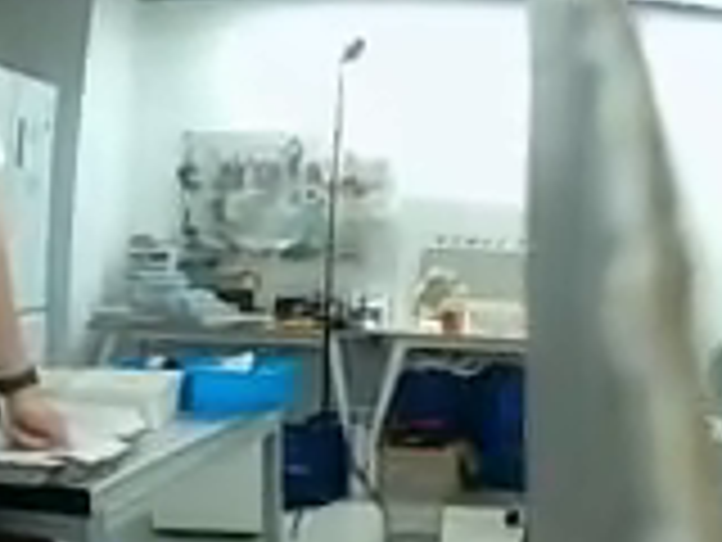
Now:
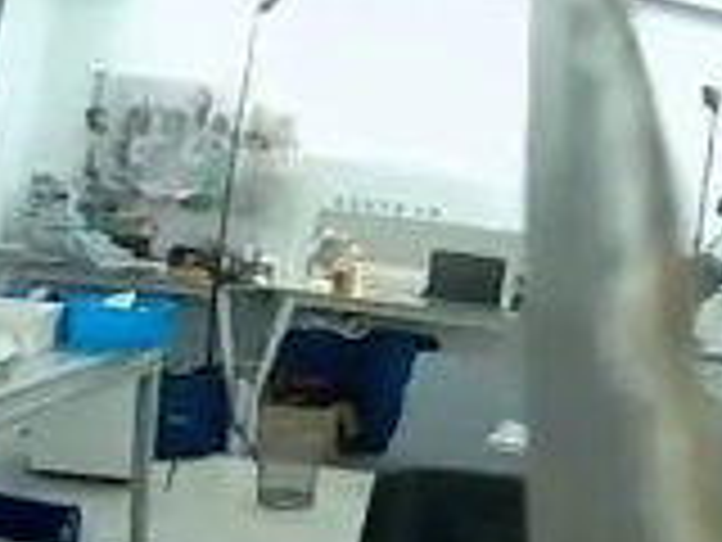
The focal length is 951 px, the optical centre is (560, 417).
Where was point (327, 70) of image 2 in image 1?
[417, 112]
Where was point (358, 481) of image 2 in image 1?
[484, 518]
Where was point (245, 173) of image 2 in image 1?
[344, 220]
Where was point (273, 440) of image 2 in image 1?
[395, 483]
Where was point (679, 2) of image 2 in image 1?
out of view
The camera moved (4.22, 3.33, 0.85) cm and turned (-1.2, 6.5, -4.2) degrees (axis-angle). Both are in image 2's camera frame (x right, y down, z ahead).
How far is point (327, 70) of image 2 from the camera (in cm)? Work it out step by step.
Match in image 1: (417, 112)
Lens distortion: too large to triangulate
Estimated depth ≈ 447.3 cm
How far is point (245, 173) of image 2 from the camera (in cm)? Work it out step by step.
Match in image 1: (344, 220)
Lens distortion: too large to triangulate
Estimated depth ≈ 446.2 cm
